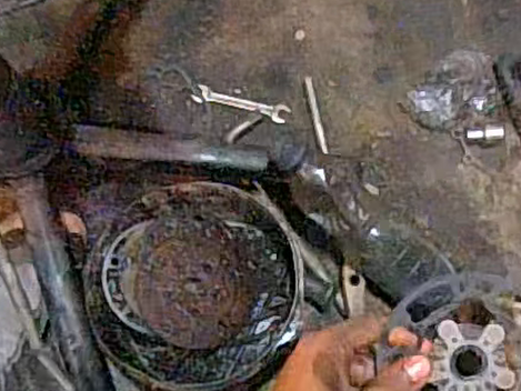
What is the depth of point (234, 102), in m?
0.781
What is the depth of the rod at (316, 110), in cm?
77.5
